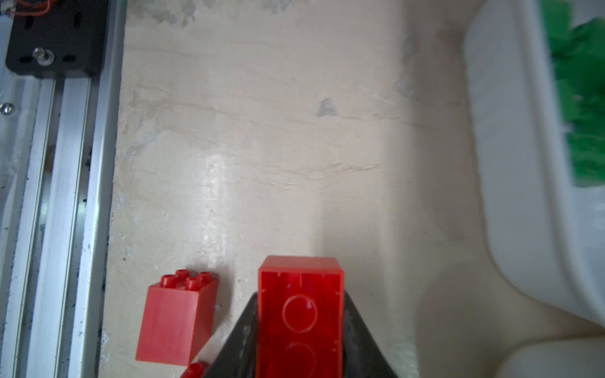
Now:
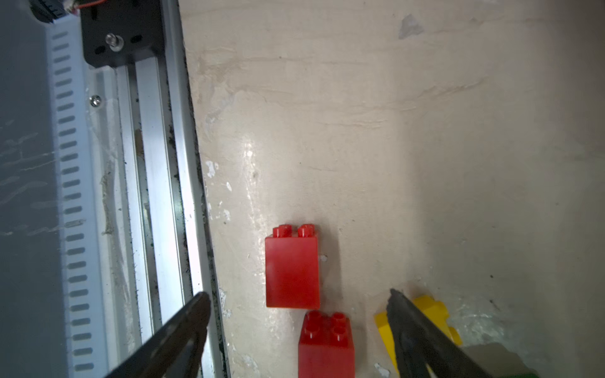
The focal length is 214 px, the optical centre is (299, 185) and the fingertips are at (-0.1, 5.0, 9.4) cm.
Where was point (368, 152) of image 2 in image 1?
[276, 210]
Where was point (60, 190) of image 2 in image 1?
out of view
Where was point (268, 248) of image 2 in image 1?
[150, 298]
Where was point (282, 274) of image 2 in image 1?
[158, 327]
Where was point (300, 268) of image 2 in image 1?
[178, 322]
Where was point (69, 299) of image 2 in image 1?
out of view
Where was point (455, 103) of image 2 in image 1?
[354, 180]
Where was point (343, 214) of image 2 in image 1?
[244, 265]
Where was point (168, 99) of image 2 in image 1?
[92, 122]
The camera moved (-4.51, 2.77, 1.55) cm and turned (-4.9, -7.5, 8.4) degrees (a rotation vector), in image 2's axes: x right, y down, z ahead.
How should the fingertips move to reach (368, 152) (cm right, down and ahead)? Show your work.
Match in image 1: (276, 210)
Lens distortion: small
Without the rotation = (276, 210) rotated by (4.9, 7.5, -8.4) degrees = (307, 193)
Parallax in x = 307 - 368 = -61 px
Pixels from centre = 307 - 299 = 8 px
Depth = (focal length * move right - pixels from centre * move ahead) / parallax = (214 * (-4.51) - 8 * 1.55) / (-61) = (-965.14 - 12.4) / (-61) = -977.54 / (-61) = 16.0 cm
Right of the camera ≈ 5.2 cm
Down from the camera ≈ -2.3 cm
Offset = (right, down, depth) - fingertips = (5.2, -2.3, 16.0) - (-0.1, 5.0, 9.4) = (5.3, -7.3, 6.6) cm
Is that point where the fingertips would close? no
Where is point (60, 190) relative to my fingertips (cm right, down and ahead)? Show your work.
Match in image 1: out of view, so can't triangulate
Estimated depth ≈ 18.7 cm
Right of the camera = (x - centre x) * depth / focal length = (60 - 299) * 18.7 / 214 = -20.9 cm
Down from the camera = (y - centre y) * depth / focal length = (190 - 185) * 18.7 / 214 = 0.4 cm
Offset = (right, down, depth) - fingertips = (-20.9, 0.4, 18.7) - (-0.1, 5.0, 9.4) = (-20.8, -4.6, 9.3) cm
Is that point where the fingertips would close? no
